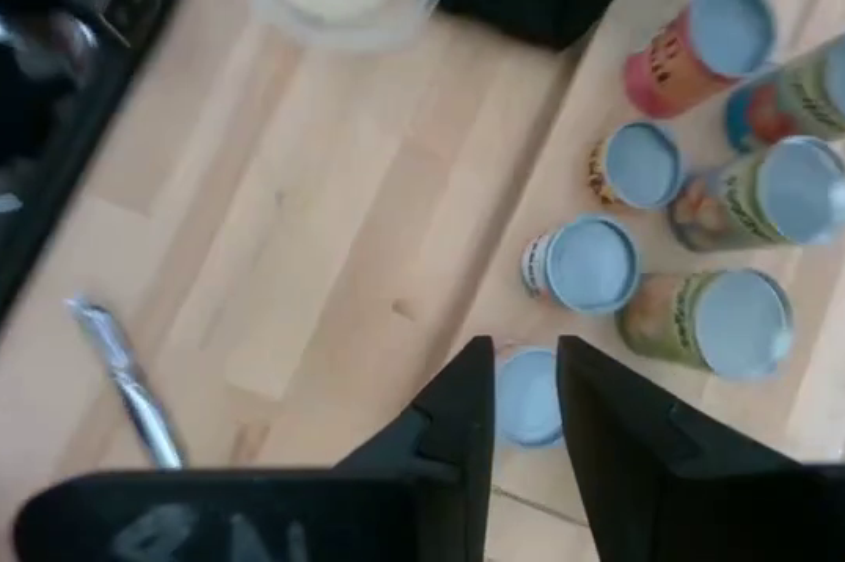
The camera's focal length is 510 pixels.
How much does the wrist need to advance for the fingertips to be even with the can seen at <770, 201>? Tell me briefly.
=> Approximately 21.6 cm.
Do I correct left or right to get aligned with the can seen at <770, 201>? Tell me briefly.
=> Pretty sure it's right.
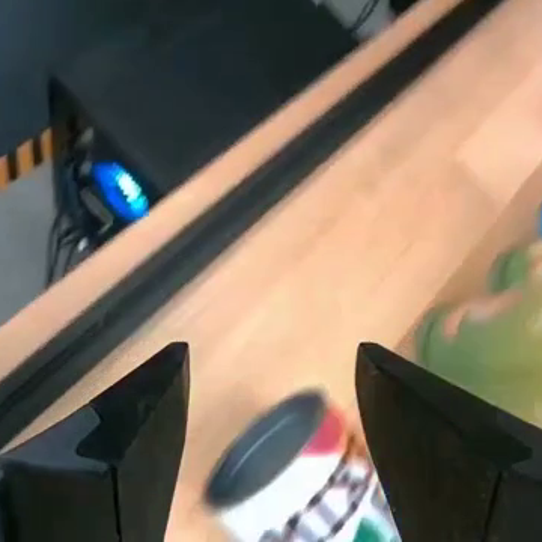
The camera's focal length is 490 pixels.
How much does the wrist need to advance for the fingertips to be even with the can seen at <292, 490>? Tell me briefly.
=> Approximately 3.7 cm.
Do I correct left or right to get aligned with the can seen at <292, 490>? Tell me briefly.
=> Pretty sure it's right.
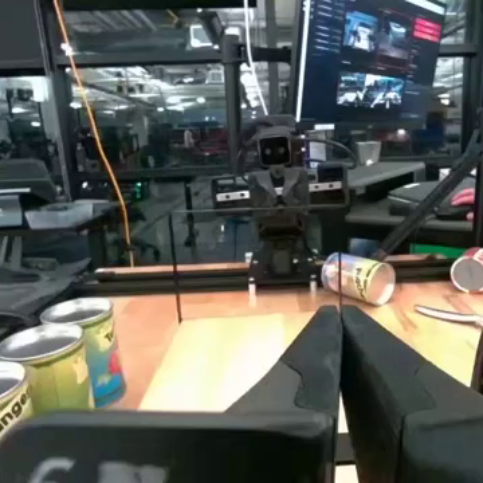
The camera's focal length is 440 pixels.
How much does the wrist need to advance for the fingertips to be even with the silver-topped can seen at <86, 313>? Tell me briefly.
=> Approximately 29.3 cm.
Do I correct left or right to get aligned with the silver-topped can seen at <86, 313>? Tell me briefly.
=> Pretty sure it's left.
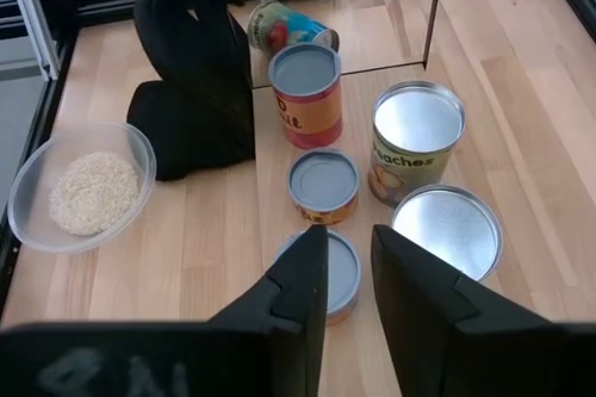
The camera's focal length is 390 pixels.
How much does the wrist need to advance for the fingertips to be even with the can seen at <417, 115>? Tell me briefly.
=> Approximately 19.4 cm.
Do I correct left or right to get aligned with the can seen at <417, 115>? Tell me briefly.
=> Pretty sure it's right.
